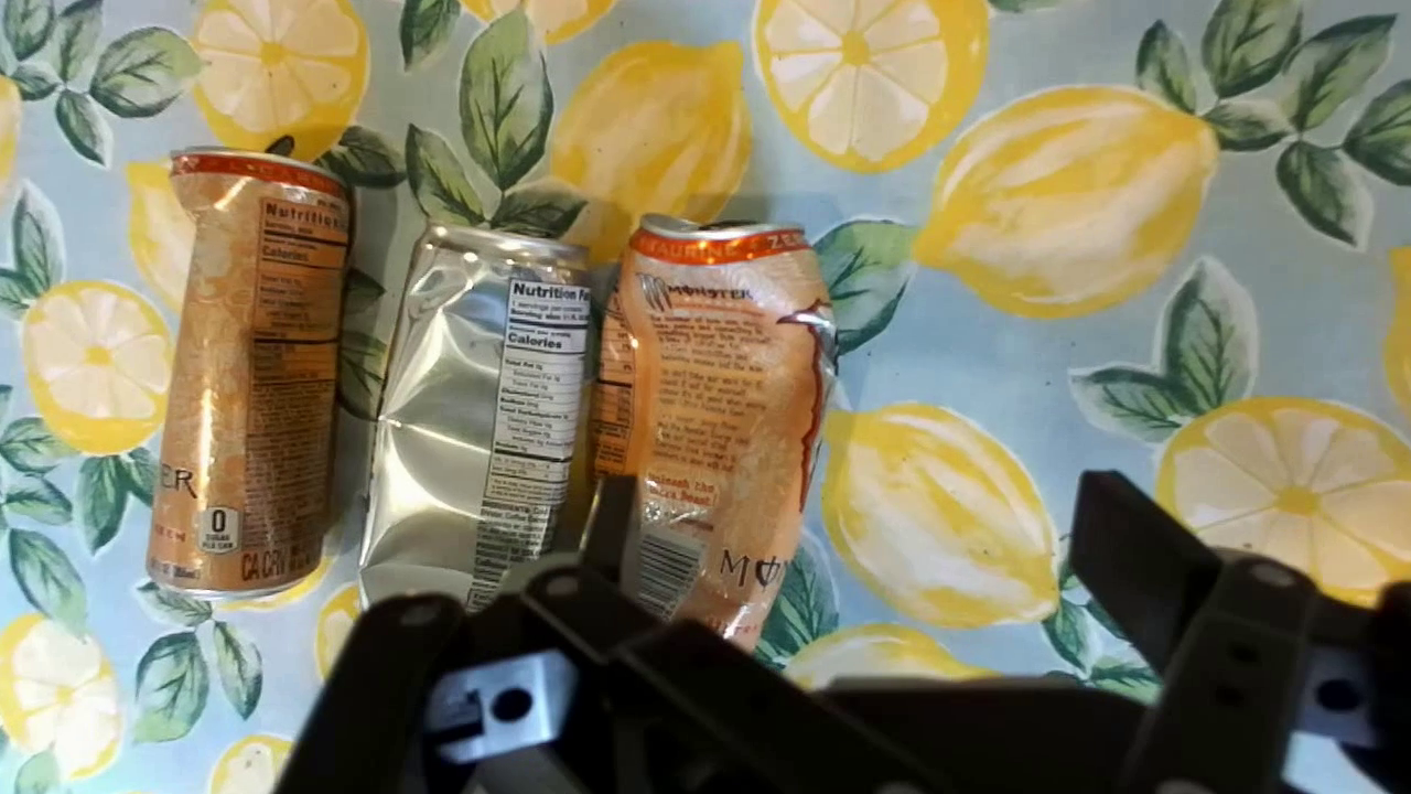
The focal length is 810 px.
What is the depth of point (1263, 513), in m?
0.258
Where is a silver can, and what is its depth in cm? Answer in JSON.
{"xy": [437, 418], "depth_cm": 26.3}
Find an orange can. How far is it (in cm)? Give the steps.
Location: (247, 375)
Edges: (236, 596), (264, 154)
Span in the image = sqrt((264 - 236)**2 + (596 - 154)**2) = 443 px
Physical span ~ 15.3 cm
Depth = focal length * physical span / span in the image = 810 * 15.3 / 443 = 28.0 cm
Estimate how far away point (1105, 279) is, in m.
0.261
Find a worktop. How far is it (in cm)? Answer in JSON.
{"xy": [1025, 354], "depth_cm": 26.9}
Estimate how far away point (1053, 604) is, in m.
0.275
